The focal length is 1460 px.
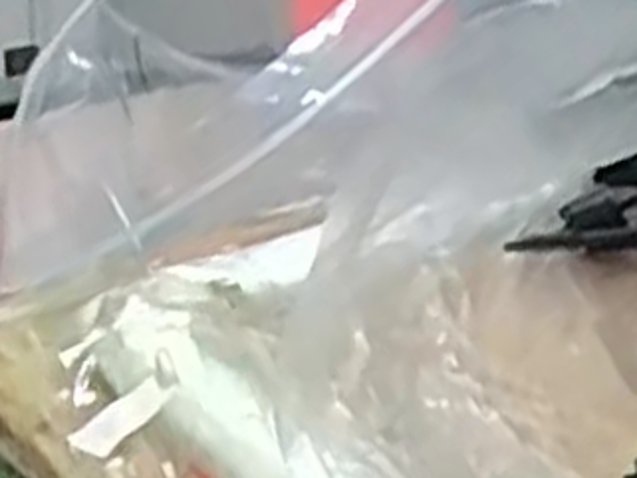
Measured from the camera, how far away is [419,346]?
34.3cm

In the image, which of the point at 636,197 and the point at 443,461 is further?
the point at 636,197

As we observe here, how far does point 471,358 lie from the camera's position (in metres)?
0.362

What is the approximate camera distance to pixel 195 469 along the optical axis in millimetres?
321

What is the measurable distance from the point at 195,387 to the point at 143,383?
0.012 meters

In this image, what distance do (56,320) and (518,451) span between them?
5.09 inches

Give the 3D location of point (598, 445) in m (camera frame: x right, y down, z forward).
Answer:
(0.065, 0.048, 0.345)

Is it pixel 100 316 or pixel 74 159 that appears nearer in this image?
pixel 100 316

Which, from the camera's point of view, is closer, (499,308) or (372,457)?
(372,457)

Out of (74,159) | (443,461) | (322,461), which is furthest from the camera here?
(74,159)

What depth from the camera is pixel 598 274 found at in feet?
1.377

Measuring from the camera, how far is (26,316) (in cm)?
39.4

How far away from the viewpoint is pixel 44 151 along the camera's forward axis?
577 millimetres

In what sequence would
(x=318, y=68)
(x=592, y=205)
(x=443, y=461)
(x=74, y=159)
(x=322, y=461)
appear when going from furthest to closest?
(x=74, y=159) → (x=318, y=68) → (x=592, y=205) → (x=443, y=461) → (x=322, y=461)

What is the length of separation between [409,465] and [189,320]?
86 mm

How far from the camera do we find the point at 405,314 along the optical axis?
34.9 centimetres

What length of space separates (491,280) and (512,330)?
0.92 inches

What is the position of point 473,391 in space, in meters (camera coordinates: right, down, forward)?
(0.035, 0.035, 0.339)

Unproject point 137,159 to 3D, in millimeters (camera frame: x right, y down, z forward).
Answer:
(-74, -33, 594)

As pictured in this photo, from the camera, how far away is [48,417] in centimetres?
34.5

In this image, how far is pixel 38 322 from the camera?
38.7cm

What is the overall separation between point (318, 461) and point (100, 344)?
0.098 m

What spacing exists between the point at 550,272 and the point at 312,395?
0.452 feet
